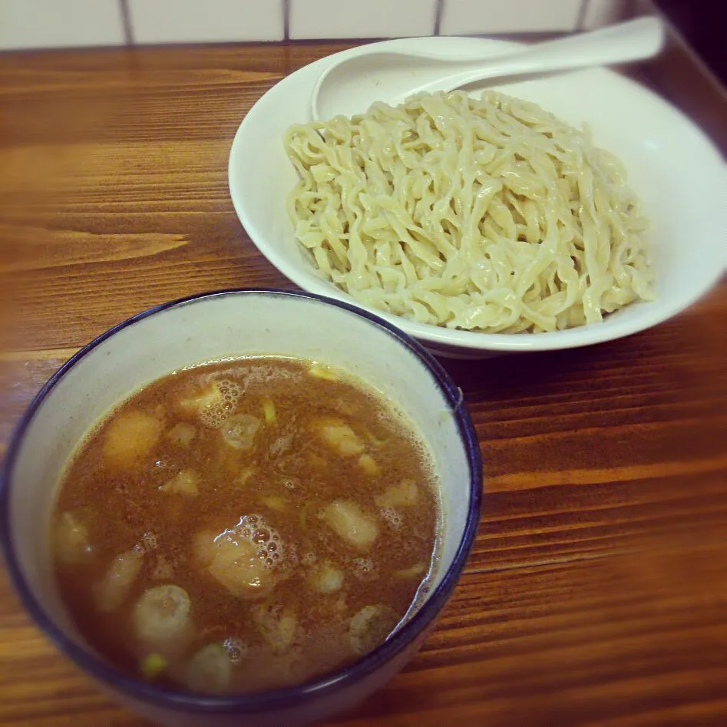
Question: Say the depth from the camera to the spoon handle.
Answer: Approximately 48.0 centimeters.

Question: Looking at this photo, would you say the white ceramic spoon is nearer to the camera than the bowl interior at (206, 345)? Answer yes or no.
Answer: No.

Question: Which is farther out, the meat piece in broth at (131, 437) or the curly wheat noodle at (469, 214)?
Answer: The curly wheat noodle.

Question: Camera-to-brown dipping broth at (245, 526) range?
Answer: Approximately 29.8 centimeters.

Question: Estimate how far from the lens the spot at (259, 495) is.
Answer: Approximately 30.5 centimeters.

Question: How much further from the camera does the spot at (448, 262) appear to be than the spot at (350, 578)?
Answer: Approximately 12.0 centimeters.

